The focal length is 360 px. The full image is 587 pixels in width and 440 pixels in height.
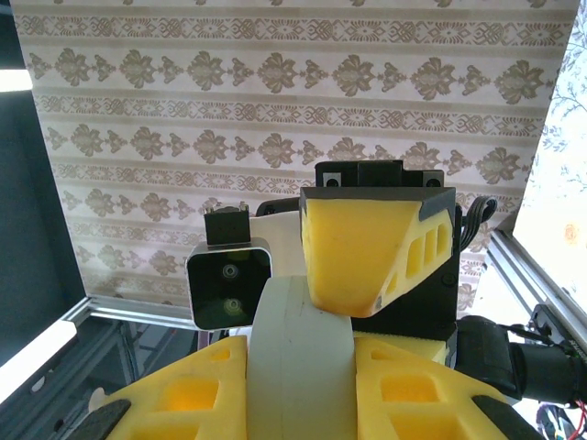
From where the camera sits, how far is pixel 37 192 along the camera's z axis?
308.1cm

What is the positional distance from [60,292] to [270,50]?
3.757 m

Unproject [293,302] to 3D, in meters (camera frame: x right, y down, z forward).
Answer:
(-0.001, 0.022, 0.094)

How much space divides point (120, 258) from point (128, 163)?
246 millimetres

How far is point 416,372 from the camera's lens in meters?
0.071

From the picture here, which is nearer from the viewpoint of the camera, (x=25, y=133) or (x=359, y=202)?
(x=359, y=202)

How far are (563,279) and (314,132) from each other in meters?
0.448

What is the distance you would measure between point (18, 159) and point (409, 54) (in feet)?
10.885

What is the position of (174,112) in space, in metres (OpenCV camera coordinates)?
(-0.238, -0.211, 0.700)

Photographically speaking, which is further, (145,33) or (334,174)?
(145,33)

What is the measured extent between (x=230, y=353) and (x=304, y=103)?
624 mm

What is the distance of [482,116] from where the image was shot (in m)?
0.614

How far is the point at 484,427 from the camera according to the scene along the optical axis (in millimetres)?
57

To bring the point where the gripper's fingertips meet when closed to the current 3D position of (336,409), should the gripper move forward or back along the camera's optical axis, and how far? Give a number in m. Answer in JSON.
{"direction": "back", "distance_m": 0.018}

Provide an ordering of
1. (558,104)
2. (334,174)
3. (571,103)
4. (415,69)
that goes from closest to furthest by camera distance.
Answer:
(334,174)
(571,103)
(558,104)
(415,69)

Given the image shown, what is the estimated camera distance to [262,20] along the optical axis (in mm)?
612

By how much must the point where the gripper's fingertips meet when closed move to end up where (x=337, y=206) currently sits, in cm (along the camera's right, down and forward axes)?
(1.1, -3.9, 1.2)

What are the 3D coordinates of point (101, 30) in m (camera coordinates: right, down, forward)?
(-0.363, -0.353, 0.660)

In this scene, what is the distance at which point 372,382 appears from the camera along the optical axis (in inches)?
2.72

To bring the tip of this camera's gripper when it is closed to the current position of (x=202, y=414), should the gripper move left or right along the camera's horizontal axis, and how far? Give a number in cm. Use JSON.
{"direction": "left", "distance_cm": 1.7}

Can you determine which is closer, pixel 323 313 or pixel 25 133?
pixel 323 313

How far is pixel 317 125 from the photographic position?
0.666 meters

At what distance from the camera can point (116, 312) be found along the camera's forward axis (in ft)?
2.920

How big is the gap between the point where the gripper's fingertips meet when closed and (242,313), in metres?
0.092

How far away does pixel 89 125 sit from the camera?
737 mm

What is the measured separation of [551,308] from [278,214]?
0.462 m

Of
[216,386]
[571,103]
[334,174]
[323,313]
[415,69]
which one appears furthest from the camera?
[415,69]
